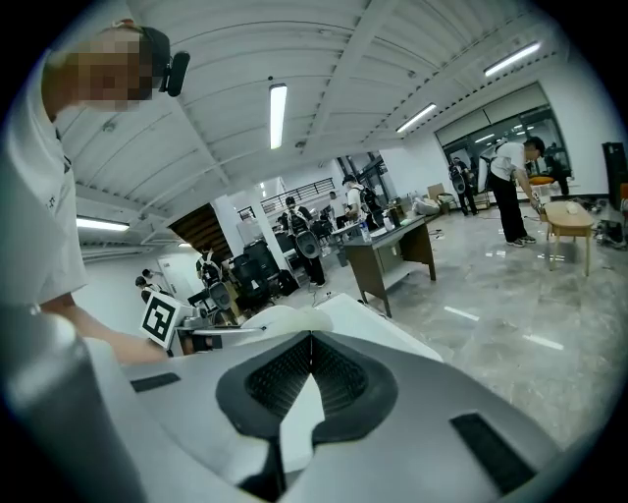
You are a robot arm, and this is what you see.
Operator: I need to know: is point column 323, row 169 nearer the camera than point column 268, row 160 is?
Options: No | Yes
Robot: No
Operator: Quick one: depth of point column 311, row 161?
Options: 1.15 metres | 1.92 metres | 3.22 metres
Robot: 3.22 metres
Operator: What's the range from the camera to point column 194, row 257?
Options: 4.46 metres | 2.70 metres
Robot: 4.46 metres
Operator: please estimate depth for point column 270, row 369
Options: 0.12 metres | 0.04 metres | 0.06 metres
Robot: 0.06 metres
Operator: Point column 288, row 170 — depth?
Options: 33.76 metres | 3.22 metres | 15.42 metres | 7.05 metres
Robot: 3.22 metres
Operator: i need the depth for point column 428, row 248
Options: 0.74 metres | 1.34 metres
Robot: 1.34 metres
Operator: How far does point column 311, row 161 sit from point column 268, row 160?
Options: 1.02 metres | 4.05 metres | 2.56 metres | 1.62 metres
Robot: 1.02 metres
